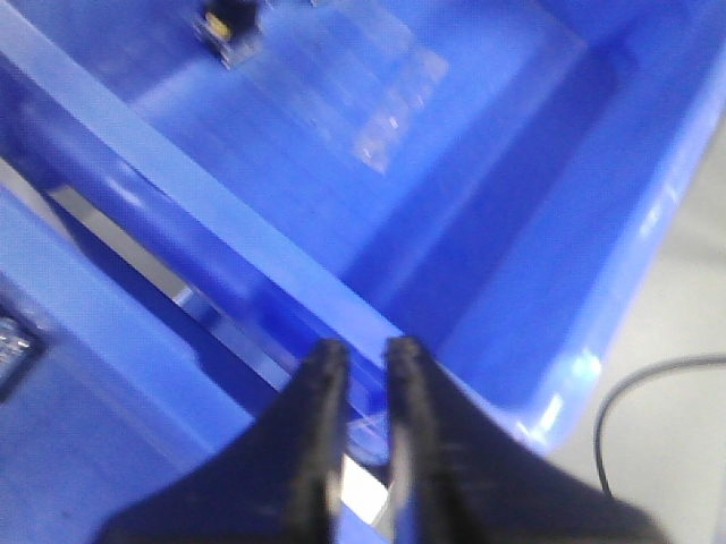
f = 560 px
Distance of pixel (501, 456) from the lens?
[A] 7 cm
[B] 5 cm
[A]
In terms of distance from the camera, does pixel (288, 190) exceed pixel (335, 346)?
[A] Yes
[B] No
[A]
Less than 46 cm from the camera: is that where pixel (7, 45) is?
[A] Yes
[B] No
[A]
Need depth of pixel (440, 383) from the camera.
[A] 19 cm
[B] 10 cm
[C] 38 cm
[B]
